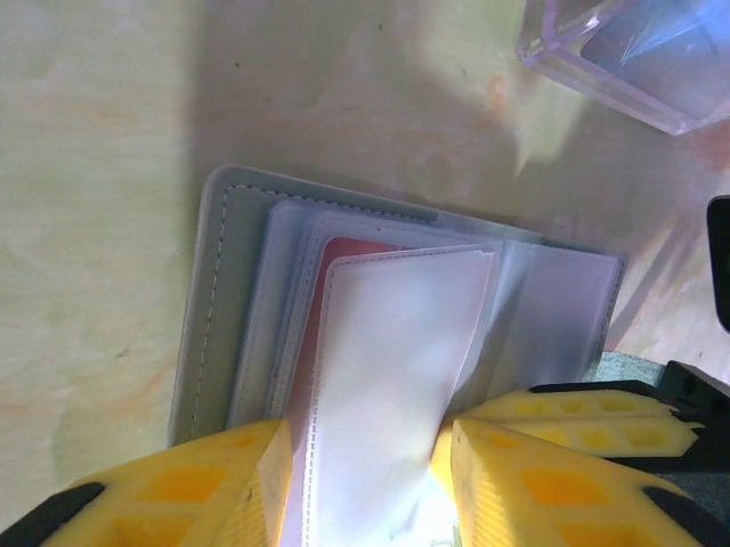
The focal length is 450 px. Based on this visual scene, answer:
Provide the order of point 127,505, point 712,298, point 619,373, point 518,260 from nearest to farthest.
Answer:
point 127,505
point 518,260
point 619,373
point 712,298

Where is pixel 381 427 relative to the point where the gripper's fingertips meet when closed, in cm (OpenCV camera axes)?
(0.3, 0.8, 1.4)

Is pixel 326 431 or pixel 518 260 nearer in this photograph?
pixel 326 431

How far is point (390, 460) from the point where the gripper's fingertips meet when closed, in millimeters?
28

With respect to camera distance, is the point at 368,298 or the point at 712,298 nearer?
the point at 368,298

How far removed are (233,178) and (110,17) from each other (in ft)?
0.099

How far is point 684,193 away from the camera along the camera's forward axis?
0.646ft

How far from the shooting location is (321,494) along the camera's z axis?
103mm

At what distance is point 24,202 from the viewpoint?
68 millimetres

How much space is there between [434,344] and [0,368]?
86 mm

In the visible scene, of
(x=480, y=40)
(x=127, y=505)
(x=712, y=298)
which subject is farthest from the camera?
(x=712, y=298)

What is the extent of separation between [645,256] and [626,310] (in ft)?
0.079

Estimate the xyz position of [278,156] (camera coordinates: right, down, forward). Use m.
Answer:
(-0.017, -0.023, 0.089)

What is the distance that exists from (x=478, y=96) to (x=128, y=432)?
0.110 m

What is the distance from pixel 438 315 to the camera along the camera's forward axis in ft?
0.361

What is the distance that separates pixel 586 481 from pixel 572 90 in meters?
0.114

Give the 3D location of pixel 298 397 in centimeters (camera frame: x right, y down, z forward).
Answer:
(-1.4, 2.6, 9.3)

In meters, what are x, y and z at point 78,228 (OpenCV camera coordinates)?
(-0.047, -0.007, 0.073)

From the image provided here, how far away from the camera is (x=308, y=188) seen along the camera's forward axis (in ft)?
0.307

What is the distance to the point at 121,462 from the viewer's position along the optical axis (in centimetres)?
8.6

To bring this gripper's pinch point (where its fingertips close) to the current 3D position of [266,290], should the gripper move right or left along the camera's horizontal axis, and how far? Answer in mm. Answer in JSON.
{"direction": "left", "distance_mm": 20}

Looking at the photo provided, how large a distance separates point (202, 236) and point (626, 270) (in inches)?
6.74

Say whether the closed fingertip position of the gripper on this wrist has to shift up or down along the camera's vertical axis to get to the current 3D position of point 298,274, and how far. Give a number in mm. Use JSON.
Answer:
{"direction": "up", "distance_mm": 30}

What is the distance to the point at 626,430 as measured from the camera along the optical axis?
4.50 inches

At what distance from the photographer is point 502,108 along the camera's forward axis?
120 mm

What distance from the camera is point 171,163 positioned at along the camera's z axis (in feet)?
0.256

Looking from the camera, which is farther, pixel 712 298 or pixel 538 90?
pixel 712 298
